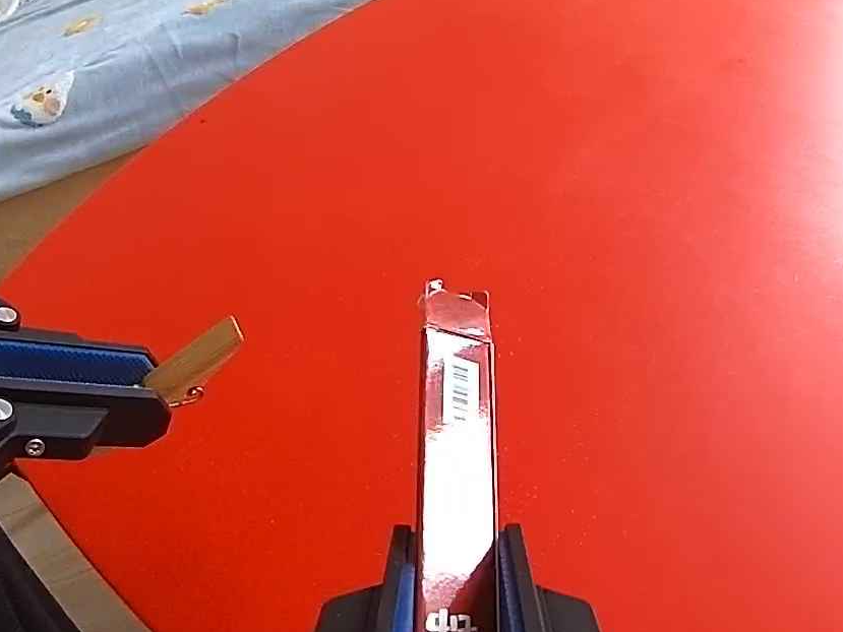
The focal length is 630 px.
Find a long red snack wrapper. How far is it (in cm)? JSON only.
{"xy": [457, 435], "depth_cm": 12.4}
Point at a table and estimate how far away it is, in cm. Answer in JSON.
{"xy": [706, 262], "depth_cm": 23.9}
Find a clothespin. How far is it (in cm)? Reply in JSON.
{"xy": [202, 349], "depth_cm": 16.2}
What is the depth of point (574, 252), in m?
0.25
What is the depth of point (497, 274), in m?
0.24
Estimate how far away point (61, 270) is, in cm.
28.0
